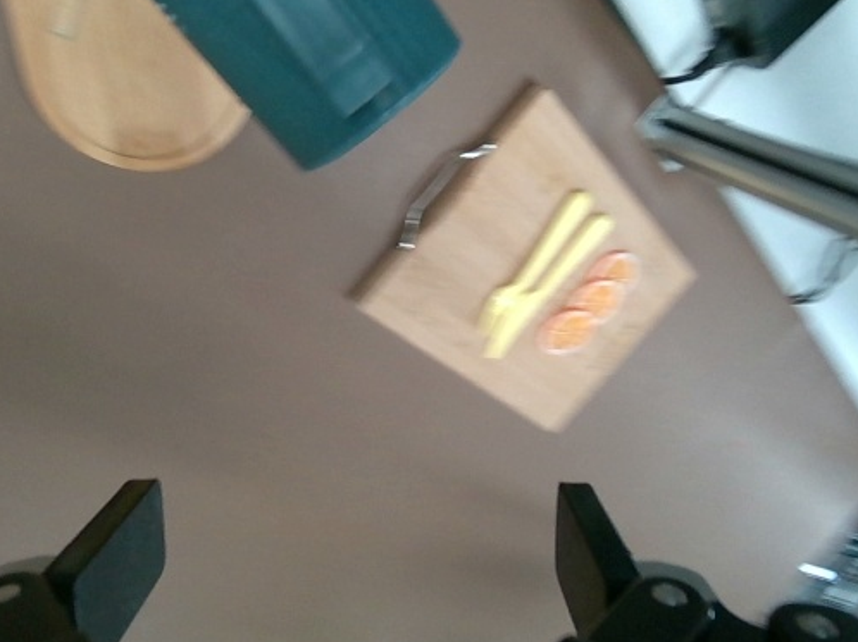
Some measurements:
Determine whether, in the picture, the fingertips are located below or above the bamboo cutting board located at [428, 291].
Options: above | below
below
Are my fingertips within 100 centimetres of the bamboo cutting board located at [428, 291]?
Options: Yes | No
Yes
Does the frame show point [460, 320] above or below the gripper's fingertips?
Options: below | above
above
